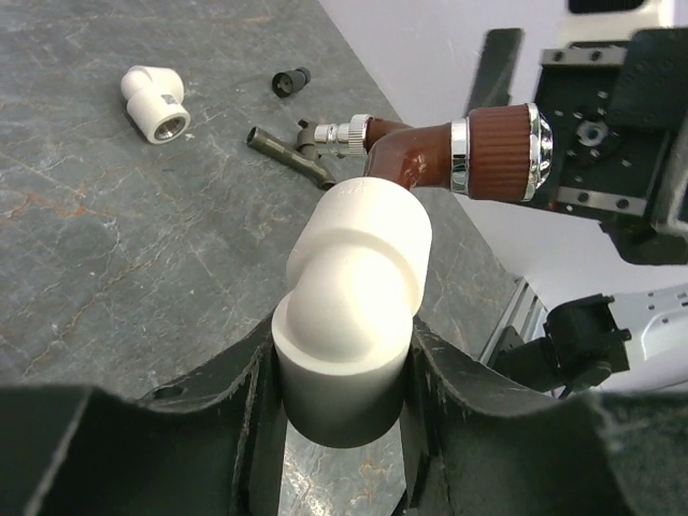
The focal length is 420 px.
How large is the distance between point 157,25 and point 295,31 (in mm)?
281

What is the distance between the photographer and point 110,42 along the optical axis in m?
0.359

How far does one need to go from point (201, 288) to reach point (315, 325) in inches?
8.90

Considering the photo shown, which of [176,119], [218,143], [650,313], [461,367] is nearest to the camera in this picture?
[461,367]

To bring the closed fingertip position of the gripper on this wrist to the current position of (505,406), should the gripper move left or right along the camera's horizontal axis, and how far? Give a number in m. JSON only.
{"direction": "right", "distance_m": 0.025}

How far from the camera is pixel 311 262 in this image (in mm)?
107

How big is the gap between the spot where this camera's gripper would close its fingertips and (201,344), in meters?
0.165

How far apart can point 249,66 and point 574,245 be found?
0.608 metres

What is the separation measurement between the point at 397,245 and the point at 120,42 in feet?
1.264

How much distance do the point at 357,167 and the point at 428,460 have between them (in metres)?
0.506

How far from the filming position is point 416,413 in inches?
3.71

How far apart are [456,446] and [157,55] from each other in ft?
1.459

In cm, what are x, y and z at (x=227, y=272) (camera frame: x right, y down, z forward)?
(-9.4, 1.0, 32.2)

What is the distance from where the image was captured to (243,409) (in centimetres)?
7.2

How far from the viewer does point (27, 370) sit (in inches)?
8.11

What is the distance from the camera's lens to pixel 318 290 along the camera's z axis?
97mm

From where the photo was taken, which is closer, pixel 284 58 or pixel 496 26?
pixel 284 58

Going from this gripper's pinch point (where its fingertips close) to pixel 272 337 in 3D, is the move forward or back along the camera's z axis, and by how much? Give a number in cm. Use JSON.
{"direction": "back", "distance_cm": 4.0}

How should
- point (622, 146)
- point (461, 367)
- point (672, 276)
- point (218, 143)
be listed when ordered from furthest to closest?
point (672, 276)
point (218, 143)
point (622, 146)
point (461, 367)

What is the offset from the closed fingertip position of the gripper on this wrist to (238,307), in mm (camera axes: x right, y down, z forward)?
(-82, 17, 164)

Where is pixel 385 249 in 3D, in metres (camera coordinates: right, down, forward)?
(0.009, -0.002, 0.109)

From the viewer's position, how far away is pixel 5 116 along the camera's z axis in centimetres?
26.3

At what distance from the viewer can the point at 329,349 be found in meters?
0.096

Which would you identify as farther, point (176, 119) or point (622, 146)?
point (176, 119)

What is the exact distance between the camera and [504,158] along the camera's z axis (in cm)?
15.2

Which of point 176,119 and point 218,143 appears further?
point 218,143

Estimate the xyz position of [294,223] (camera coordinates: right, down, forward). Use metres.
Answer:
(-0.054, -0.035, 0.408)
